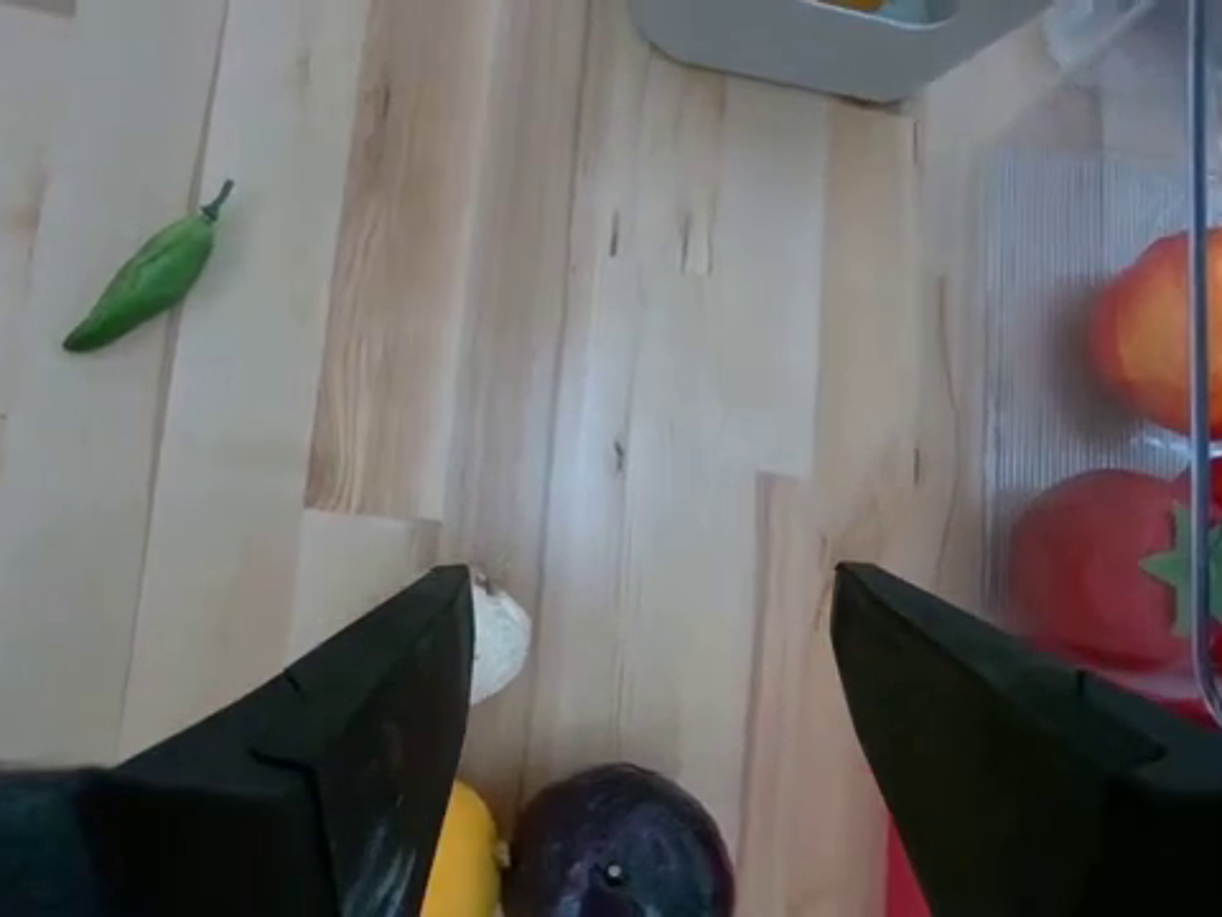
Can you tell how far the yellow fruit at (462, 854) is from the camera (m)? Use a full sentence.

From the viewpoint of this photo, the yellow fruit at (462, 854) is 0.223 m away.

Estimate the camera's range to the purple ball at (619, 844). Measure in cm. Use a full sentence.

From the viewpoint of this photo, the purple ball at (619, 844) is 22.4 cm away.

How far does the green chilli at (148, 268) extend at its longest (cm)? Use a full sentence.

The longest visible dimension of the green chilli at (148, 268) is 5.9 cm.

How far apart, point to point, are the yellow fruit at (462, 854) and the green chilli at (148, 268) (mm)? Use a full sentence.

The green chilli at (148, 268) lies at a distance from the yellow fruit at (462, 854) of about 191 mm.

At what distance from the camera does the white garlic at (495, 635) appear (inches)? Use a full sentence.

The white garlic at (495, 635) is at a depth of 9.2 in.

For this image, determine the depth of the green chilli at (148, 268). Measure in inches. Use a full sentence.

Looking through the camera, the green chilli at (148, 268) is about 9.7 in away.

